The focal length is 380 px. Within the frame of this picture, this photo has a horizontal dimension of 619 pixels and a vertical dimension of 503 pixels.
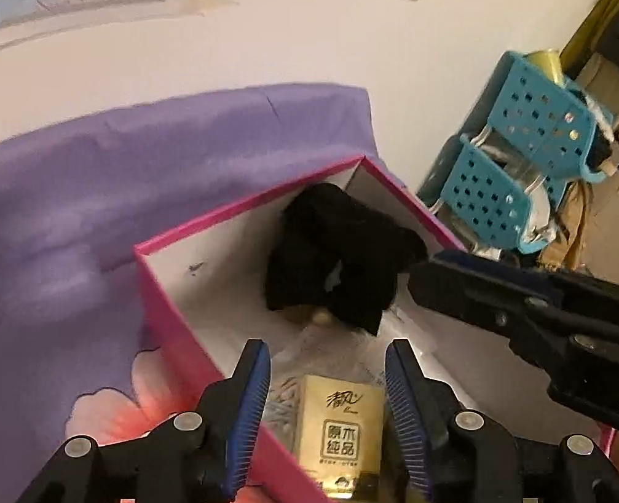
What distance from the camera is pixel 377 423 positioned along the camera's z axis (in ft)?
0.68

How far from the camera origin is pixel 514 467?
0.190 feet

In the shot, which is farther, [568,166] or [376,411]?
[568,166]

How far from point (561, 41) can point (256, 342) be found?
39.05 inches

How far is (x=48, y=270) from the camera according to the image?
9.11 inches

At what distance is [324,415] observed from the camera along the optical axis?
0.20 metres

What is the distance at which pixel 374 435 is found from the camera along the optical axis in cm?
20.3

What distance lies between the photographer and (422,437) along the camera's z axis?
2.96 inches

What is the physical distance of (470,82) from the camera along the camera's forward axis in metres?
0.60

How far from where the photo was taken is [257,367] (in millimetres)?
106

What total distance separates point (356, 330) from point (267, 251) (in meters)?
0.09

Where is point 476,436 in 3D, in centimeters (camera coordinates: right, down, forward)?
(3.5, 4.0, 6.9)

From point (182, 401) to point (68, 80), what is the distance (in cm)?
25.1

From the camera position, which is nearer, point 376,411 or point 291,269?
point 376,411

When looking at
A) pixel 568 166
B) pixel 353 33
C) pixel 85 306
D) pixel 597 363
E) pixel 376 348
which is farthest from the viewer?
pixel 568 166

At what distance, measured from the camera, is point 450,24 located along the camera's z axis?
1.431 feet

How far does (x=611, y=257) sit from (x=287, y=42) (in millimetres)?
1995

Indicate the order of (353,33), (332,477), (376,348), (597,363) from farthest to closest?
(353,33)
(376,348)
(332,477)
(597,363)

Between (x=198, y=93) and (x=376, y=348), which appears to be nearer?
(x=376, y=348)

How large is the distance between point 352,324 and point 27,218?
28.0 cm

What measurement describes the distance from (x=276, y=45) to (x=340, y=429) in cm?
33.0

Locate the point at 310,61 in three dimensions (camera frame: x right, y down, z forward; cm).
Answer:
(-0.1, -20.2, 36.8)

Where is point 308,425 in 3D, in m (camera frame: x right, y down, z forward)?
(-0.001, 0.096, 0.194)
